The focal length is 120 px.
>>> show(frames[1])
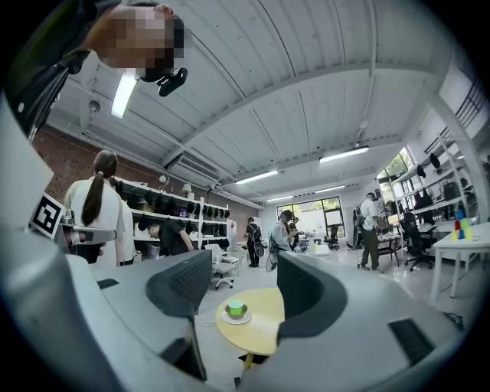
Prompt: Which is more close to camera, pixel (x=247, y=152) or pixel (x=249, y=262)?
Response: pixel (x=247, y=152)

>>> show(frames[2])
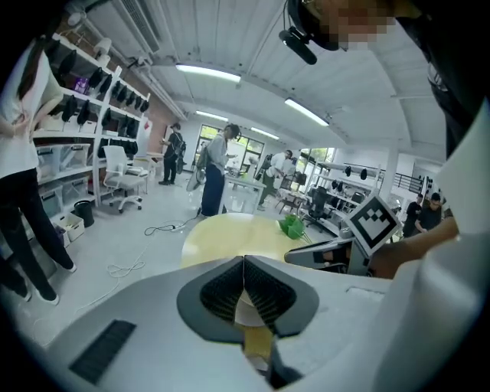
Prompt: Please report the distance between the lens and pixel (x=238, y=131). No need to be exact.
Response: roughly 153 cm

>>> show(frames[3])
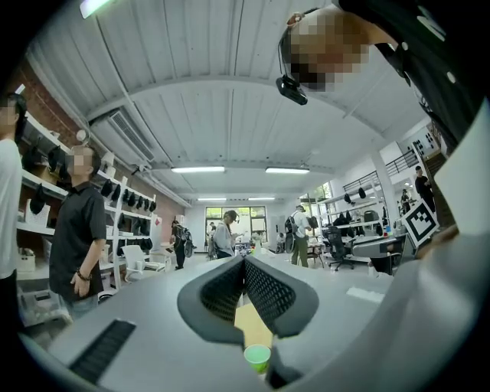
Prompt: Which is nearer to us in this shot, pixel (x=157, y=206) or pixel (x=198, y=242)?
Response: pixel (x=157, y=206)

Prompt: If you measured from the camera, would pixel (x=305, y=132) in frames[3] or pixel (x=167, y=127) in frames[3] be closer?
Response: pixel (x=167, y=127) in frames[3]

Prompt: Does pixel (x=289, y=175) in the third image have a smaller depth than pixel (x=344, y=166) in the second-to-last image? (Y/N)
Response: N

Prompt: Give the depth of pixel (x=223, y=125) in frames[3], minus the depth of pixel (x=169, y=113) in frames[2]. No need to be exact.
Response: -152 cm

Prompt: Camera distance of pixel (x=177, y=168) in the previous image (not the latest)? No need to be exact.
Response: roughly 286 cm

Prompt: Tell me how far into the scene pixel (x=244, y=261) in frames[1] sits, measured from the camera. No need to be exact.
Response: roughly 377 cm

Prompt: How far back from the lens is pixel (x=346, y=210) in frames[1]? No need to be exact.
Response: roughly 404 cm

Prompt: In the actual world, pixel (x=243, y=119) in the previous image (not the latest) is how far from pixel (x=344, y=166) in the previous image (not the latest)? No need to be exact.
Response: roughly 355 cm

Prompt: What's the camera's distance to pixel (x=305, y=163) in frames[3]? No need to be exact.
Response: roughly 293 cm

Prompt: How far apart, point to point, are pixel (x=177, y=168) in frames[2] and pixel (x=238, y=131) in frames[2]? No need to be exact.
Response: roughly 219 cm

